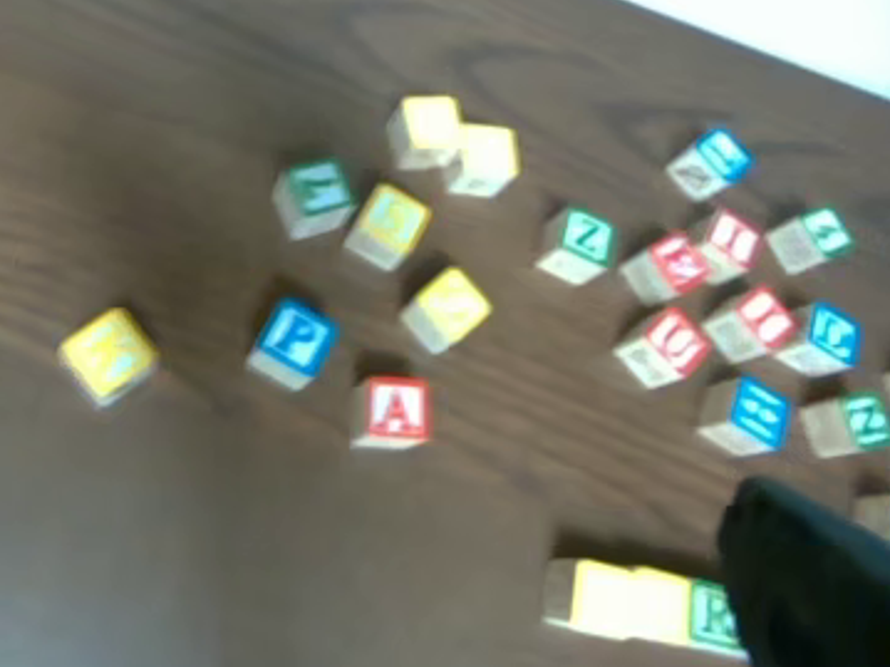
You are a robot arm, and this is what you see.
the blue-faced cube at <298, 335> width across (centimeters) ... 3
required jaw opening for the yellow cube at <107, 353> (centimeters) ... 4
3D dist the yellow block at <454, 303> to the blue-faced cube at <298, 335> (centimeters) ... 8
